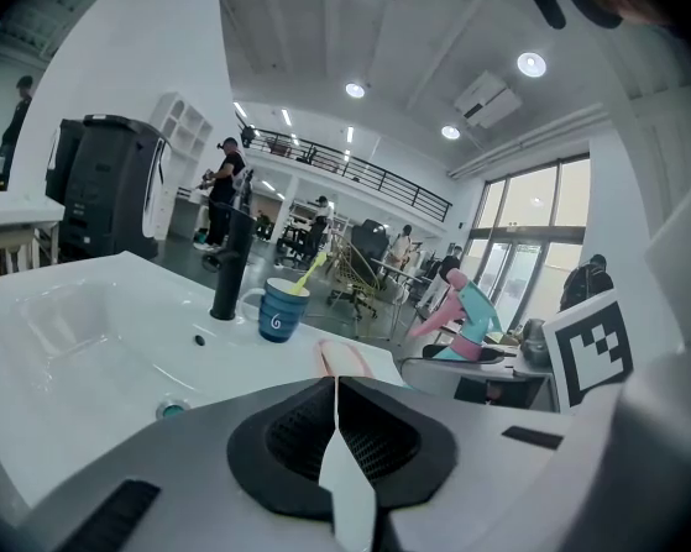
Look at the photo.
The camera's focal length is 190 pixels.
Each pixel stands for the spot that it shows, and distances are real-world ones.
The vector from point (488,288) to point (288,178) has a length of 19.3 feet.
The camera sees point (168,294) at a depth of 0.9 feet.
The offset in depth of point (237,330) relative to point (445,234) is -17.0 feet.
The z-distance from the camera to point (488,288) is 12.1 feet.
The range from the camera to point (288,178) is 16.2 feet.
